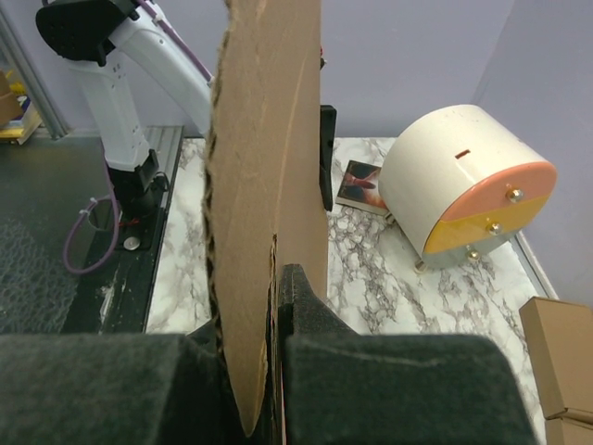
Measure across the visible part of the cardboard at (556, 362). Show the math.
Real span ≈ 18.4 cm
Edges: (556, 300), (556, 417)
Apparent span = 417 - 300 = 117 px
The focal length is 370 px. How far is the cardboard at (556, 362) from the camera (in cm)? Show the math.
Depth = focal length × real span / apparent span = 370 × 18.4 / 117 = 58.2 cm
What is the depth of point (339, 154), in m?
0.901
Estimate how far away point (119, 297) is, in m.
0.626
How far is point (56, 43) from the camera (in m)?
0.445
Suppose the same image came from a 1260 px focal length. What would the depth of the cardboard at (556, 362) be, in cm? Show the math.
Depth = focal length × real span / apparent span = 1260 × 18.4 / 117 = 198.2 cm
